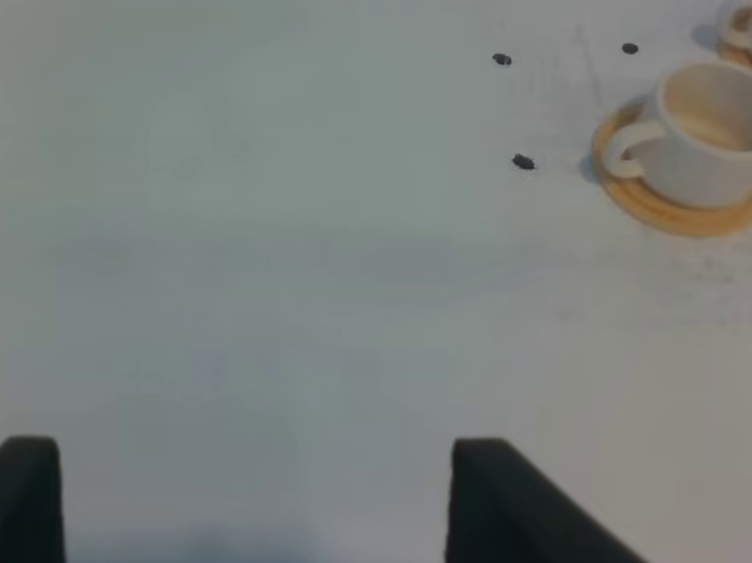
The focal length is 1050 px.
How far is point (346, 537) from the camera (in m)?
0.326
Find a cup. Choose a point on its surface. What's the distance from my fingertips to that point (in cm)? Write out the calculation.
Where the fingertips would meet: at (267, 473), depth ≈ 12.4 cm
Cup: at (704, 143), depth ≈ 37.8 cm
Forward = object depth - fingertip depth = 37.8 - 12.4 = 25.4 cm
Right of the fingertips ≈ 16.2 cm
Down from the fingertips ≈ -5.6 cm
Distance = sqrt(forward^2 + right^2 + down^2) = sqrt(25.4^2 + 16.2^2 + (-5.6)^2) = 30.6 cm
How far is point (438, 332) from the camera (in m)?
0.373
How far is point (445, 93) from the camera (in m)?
0.447
